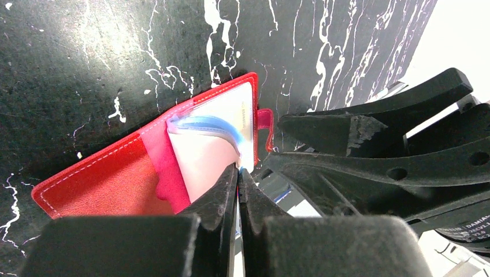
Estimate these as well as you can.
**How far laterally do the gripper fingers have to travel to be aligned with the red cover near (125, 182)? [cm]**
Best guess: 6.9 cm left.

